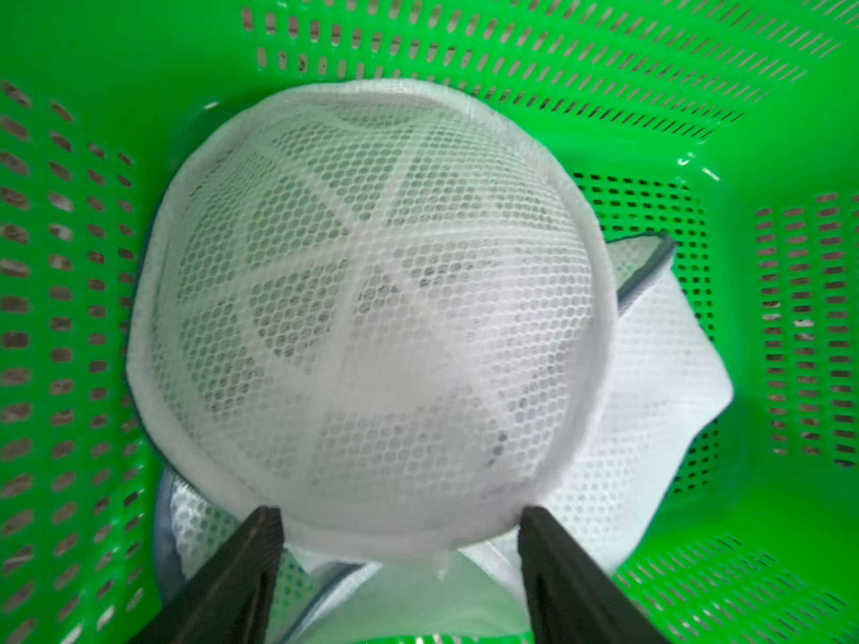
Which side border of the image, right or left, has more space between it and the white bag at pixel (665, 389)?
Left.
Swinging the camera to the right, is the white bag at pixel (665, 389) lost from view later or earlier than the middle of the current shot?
Later.
